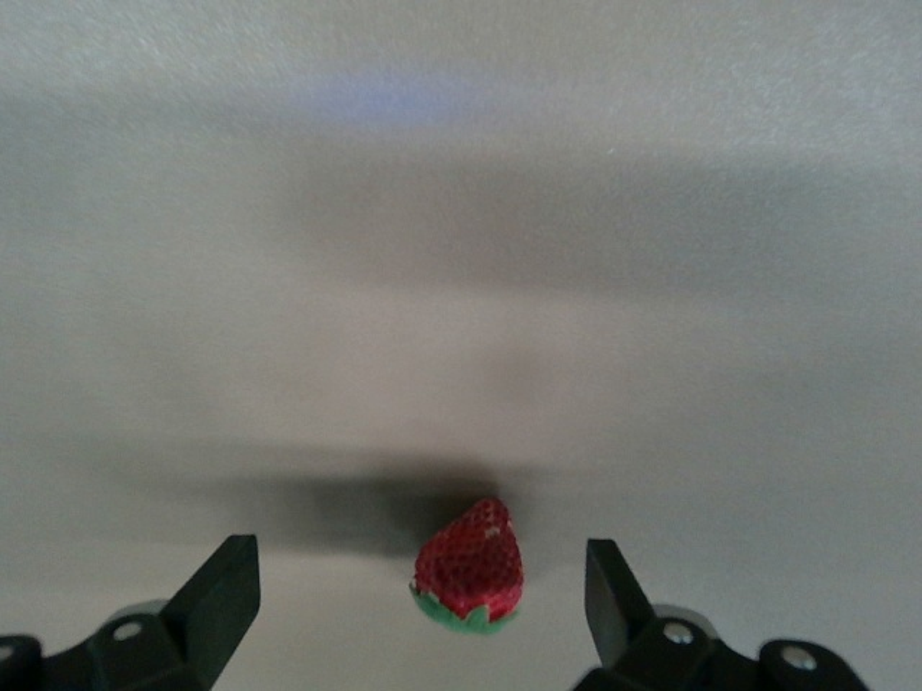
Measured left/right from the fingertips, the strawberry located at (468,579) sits 1.2 cm to the right.
